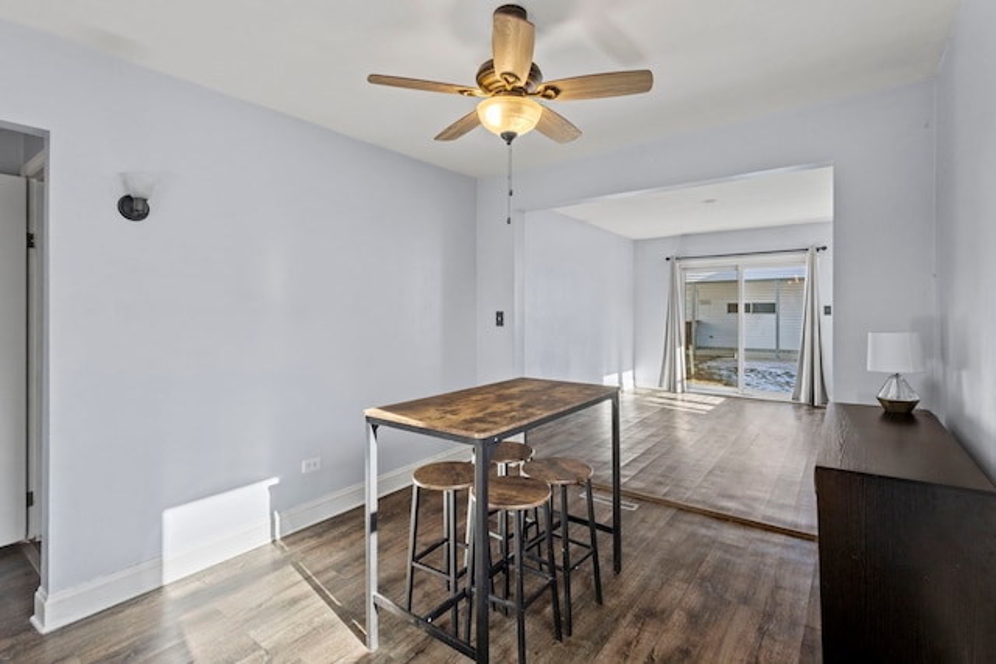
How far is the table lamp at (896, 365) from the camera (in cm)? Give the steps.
Endpoints: (894, 332), (894, 415)
Actual span ~ 38.6 cm
Span in the image = 415 - 332 = 83 px
Focal length ~ 490 px
Depth = focal length * actual span / span in the image = 490 * 38.6 / 83 = 227.9 cm
